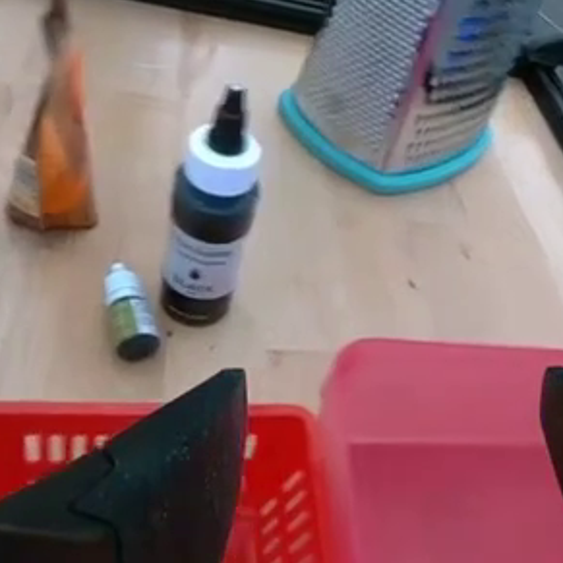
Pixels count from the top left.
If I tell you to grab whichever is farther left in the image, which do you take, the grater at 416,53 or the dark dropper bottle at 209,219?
the dark dropper bottle
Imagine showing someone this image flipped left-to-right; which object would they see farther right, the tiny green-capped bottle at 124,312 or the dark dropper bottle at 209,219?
the tiny green-capped bottle
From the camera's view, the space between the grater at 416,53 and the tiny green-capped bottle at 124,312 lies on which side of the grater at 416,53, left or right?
left
